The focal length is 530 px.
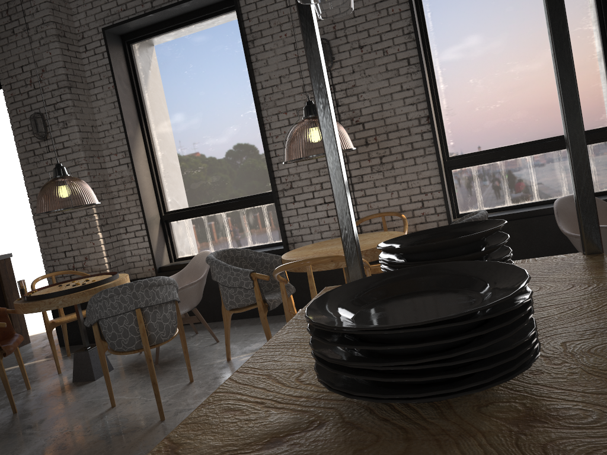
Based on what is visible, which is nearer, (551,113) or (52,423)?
(52,423)

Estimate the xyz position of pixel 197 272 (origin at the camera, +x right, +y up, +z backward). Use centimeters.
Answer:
(-104, -55, -512)

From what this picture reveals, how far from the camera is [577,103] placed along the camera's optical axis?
3.92 ft

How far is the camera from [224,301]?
13.3 feet

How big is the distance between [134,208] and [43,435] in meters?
2.86

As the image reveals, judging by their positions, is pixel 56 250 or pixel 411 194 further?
pixel 56 250

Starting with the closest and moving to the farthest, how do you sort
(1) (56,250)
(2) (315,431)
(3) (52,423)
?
(2) (315,431) → (3) (52,423) → (1) (56,250)

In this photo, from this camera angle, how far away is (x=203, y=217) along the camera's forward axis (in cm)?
598

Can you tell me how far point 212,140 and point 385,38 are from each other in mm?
2172

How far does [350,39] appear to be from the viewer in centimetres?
491

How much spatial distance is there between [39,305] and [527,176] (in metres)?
4.34

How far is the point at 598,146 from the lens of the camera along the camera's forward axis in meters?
4.65

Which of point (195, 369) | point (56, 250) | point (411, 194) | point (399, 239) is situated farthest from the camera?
point (56, 250)

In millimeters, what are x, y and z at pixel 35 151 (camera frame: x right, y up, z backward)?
(-2957, 715, -5793)

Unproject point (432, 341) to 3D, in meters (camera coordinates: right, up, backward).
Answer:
(0.15, -0.14, -0.59)

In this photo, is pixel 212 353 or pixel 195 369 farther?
pixel 212 353

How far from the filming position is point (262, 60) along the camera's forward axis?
520 centimetres

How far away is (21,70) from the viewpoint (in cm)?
571

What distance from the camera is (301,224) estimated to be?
530cm

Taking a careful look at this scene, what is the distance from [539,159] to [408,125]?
123 cm

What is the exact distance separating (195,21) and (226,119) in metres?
1.10

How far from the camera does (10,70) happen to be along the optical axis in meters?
5.75

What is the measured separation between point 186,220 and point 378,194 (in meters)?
2.32
